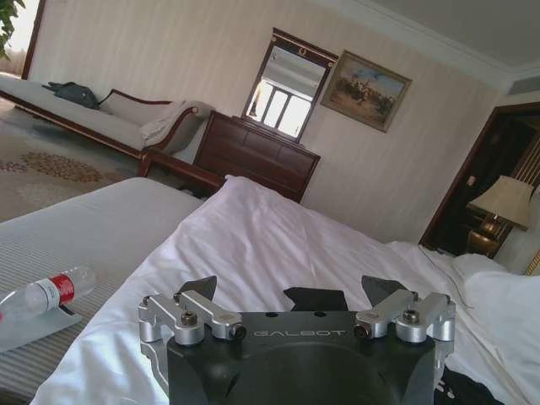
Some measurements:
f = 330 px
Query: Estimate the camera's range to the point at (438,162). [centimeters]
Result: around 370.4 centimeters
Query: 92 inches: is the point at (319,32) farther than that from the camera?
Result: yes
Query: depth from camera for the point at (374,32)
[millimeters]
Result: around 3436 millimeters
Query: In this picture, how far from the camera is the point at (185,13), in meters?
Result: around 3.430 meters
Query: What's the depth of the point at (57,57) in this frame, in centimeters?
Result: around 354.8 centimeters
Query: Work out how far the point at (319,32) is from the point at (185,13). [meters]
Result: around 1.408 meters
